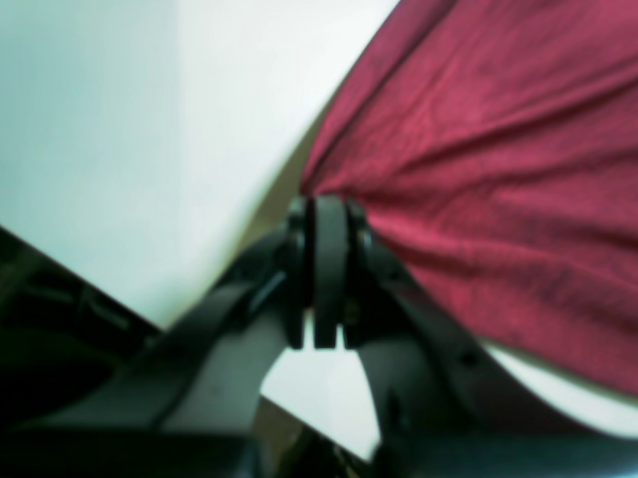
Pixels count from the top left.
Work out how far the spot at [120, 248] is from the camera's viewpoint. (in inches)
6.2 inches
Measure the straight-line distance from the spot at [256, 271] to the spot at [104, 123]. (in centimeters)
12.6 centimeters
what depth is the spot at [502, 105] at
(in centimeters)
18.8 centimeters
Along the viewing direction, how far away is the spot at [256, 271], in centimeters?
8.7 centimeters
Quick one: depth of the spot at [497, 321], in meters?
0.182 meters
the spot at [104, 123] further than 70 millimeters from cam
Yes
